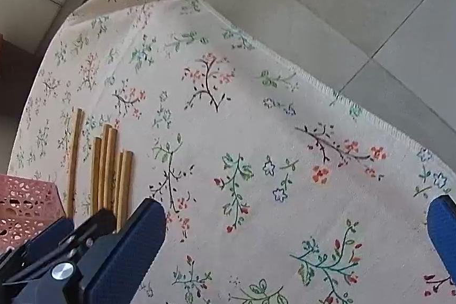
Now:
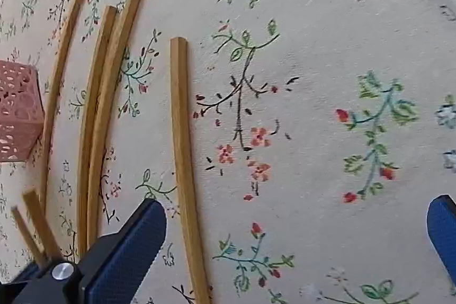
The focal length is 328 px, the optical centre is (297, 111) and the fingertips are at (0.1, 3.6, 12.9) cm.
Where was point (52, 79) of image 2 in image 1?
[67, 190]
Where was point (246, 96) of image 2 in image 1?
[172, 181]
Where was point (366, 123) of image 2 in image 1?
[229, 183]
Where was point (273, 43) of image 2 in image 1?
[180, 147]
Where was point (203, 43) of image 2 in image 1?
[148, 153]
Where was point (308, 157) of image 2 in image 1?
[205, 209]
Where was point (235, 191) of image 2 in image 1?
[175, 238]
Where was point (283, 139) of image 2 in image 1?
[192, 202]
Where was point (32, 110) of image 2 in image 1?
[56, 212]
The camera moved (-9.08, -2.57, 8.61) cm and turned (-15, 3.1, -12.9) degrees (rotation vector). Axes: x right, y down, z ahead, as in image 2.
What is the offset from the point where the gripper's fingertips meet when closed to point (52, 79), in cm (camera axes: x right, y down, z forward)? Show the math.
Match in image 1: (67, 190)
Lens distortion: too large to triangulate
Depth ≈ 21.2 cm
Right of the camera ≈ -20.1 cm
Down from the camera ≈ -2.6 cm
Offset = (right, down, depth) - fingertips = (-20.1, -2.6, 21.2) - (0.1, 3.6, 12.9) = (-20.2, -6.2, 8.3) cm
Would closing now pinch that exact spot? no
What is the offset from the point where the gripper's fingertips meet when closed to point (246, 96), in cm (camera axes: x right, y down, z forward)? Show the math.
Match in image 1: (172, 181)
Lens distortion: too large to triangulate
Depth ≈ 15.3 cm
Right of the camera = (x - centre x) · depth / focal length = (246 - 297) · 15.3 / 328 = -2.4 cm
Down from the camera = (y - centre y) · depth / focal length = (96 - 111) · 15.3 / 328 = -0.7 cm
Offset = (right, down, depth) - fingertips = (-2.4, -0.7, 15.3) - (0.1, 3.6, 12.9) = (-2.5, -4.3, 2.4) cm
Would closing now pinch that exact spot? no
